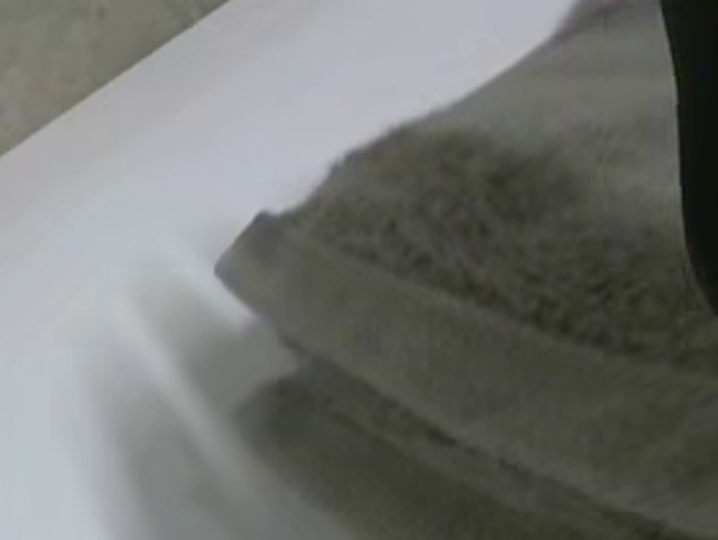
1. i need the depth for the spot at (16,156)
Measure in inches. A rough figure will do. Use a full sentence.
The spot at (16,156) has a depth from the camera of 21 inches.
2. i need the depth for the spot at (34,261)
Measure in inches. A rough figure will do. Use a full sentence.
The spot at (34,261) has a depth from the camera of 15 inches.
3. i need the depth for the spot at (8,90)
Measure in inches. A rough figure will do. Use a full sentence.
The spot at (8,90) has a depth from the camera of 22 inches.
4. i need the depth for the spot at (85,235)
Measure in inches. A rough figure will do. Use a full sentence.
The spot at (85,235) has a depth from the camera of 15 inches.
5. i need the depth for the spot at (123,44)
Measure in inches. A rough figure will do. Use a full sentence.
The spot at (123,44) has a depth from the camera of 23 inches.
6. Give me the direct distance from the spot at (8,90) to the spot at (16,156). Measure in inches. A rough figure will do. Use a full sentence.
As the crow flies, the spot at (8,90) to the spot at (16,156) is 2 inches.
